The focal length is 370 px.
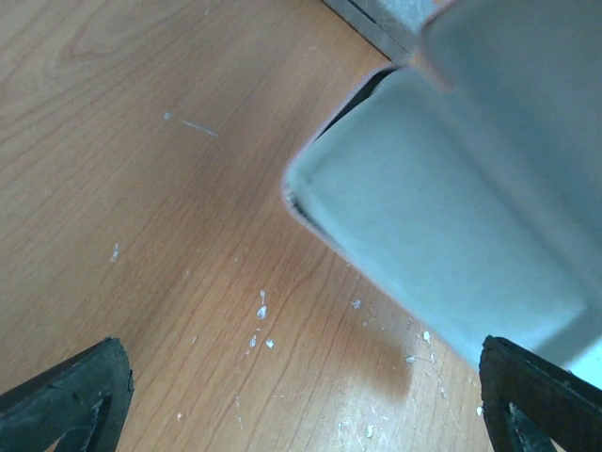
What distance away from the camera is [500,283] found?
15.5 cm

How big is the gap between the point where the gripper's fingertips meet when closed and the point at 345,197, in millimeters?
66

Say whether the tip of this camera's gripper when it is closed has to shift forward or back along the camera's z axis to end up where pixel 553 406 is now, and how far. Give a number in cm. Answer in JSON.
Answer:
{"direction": "back", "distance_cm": 2.9}

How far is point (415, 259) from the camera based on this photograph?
0.491 ft

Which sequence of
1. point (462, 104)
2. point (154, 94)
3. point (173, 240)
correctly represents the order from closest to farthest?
1. point (462, 104)
2. point (173, 240)
3. point (154, 94)

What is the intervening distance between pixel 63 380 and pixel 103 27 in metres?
0.235

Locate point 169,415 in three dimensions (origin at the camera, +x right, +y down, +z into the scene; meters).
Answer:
(-0.057, 0.084, 0.163)

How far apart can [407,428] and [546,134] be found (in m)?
0.165

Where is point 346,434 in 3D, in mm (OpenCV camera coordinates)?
(25, 107, 189)

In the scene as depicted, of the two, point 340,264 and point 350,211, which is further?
point 340,264

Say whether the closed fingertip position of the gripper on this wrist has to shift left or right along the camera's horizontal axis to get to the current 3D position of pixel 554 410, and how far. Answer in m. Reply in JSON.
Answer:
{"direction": "right", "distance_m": 0.045}

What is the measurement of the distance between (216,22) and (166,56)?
0.055 metres

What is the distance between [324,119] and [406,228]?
152mm

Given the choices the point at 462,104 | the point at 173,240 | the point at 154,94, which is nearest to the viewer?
the point at 462,104

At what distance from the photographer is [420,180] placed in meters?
0.142

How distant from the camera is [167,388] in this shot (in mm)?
167

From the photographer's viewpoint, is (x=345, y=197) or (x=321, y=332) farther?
(x=321, y=332)

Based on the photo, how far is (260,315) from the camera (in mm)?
196

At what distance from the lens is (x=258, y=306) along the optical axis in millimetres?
198

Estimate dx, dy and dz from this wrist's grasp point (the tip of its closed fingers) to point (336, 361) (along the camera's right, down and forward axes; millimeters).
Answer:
(20, 39, 107)

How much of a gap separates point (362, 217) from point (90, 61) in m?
0.191

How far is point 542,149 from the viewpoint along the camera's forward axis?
13.5 cm

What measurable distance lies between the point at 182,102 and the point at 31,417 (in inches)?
8.01

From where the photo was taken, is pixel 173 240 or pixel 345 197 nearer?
pixel 345 197

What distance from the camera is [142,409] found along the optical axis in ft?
0.524

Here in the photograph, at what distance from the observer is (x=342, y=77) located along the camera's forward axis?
299 millimetres

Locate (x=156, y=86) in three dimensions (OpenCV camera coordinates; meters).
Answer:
(-0.088, -0.088, 0.228)
